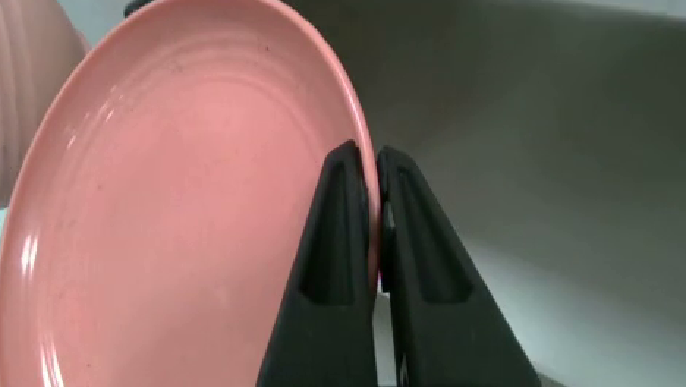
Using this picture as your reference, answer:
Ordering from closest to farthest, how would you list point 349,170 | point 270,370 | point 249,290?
point 270,370, point 349,170, point 249,290

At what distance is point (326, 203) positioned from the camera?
3.94 inches

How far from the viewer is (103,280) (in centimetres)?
17.7

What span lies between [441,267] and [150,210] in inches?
4.72

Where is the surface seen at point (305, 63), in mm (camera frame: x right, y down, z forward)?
(-11, -36, 134)

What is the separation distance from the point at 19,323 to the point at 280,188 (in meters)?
0.118

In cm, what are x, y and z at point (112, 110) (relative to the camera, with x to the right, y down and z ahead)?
(-8.7, -3.1, 17.7)

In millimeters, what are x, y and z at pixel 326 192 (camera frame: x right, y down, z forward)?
(-4, 0, 102)

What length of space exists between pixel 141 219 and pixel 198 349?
0.172 ft

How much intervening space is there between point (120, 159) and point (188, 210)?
0.125 feet

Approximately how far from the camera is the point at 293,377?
0.069m

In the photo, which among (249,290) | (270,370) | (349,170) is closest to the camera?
(270,370)

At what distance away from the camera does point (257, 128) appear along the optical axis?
0.490 feet

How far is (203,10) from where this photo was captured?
0.151 m

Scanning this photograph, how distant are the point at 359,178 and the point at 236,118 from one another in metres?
0.064

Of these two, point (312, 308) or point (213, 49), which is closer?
point (312, 308)

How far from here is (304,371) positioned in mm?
70

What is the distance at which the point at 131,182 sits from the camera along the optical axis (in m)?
0.175

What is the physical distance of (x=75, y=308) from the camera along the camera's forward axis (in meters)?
0.178

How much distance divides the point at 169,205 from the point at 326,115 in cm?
7.2

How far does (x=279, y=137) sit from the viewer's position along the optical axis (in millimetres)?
144

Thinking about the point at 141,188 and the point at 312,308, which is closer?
the point at 312,308

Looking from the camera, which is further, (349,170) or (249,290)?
(249,290)
